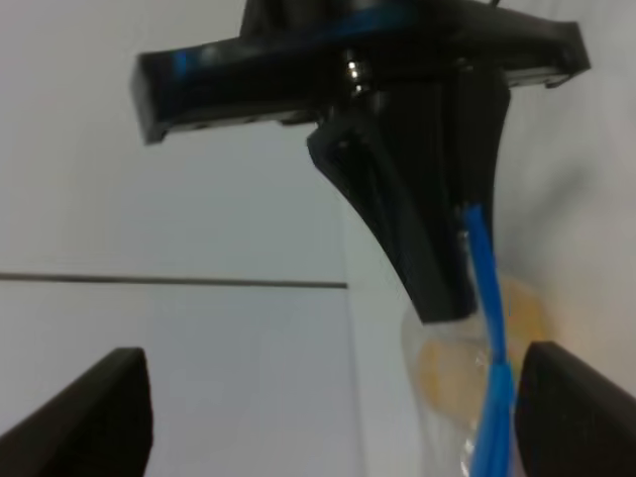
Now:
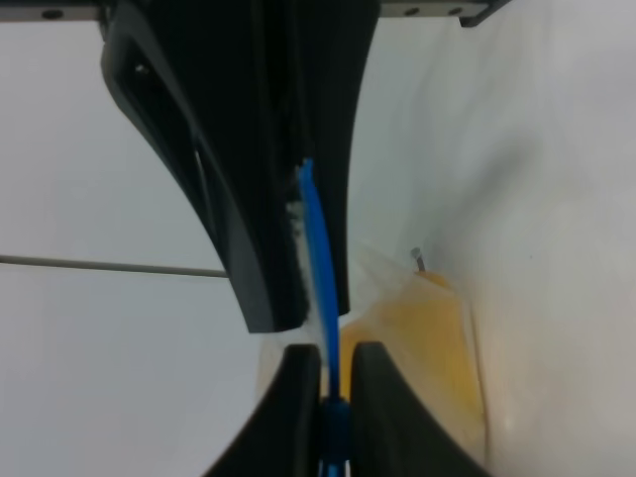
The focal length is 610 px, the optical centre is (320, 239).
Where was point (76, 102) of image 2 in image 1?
hidden
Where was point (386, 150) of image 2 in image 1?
hidden
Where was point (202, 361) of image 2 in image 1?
[305, 350]
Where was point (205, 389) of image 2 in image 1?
[309, 375]
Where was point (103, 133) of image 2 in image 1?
[205, 148]
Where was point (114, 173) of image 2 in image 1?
[217, 183]
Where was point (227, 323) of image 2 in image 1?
[324, 315]
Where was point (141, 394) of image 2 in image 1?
[254, 381]
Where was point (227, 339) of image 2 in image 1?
[325, 329]
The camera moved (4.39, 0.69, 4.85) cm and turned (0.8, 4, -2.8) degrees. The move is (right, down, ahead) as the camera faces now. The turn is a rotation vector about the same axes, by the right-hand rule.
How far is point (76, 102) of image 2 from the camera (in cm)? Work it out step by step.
Match in image 1: hidden, so can't triangulate
Depth: about 57.1 cm
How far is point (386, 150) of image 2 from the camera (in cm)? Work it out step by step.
Match in image 1: hidden, so can't triangulate
Depth: about 39.6 cm
